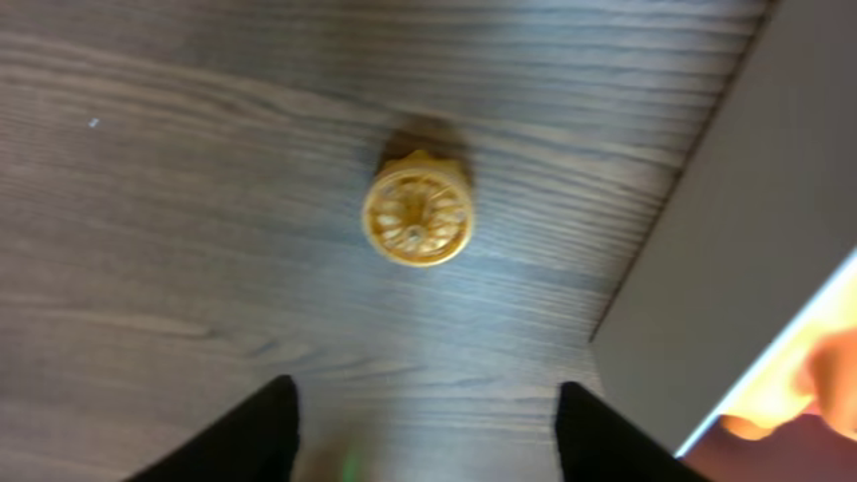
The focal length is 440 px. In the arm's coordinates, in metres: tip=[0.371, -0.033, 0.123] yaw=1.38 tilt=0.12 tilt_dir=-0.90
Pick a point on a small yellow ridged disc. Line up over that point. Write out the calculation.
Small yellow ridged disc: at (418, 206)
Spot straight below the gripper: (448, 190)
Offset right in the picture ≈ -0.013 m
Offset up in the picture ≈ -0.008 m
Picture right, in the arm's axes = (cos(yaw), sin(yaw)) = (cos(1.38), sin(1.38)) = (0.190, 0.982)
Picture up, in the arm's axes = (-sin(yaw), cos(yaw)) = (-0.982, 0.190)
Move = offset right × picture right + offset up × picture up = -0.013 × (0.190, 0.982) + (-0.008) × (-0.982, 0.190) = (0.005, -0.014) m
New position = tip + move = (0.371, -0.033) + (0.005, -0.014) = (0.376, -0.047) m
Distance to move = √(0.005² + (-0.014)²) = 0.015 m
Lined up before the move (within 0.02 m)? 0.015 < 0.02, so yes
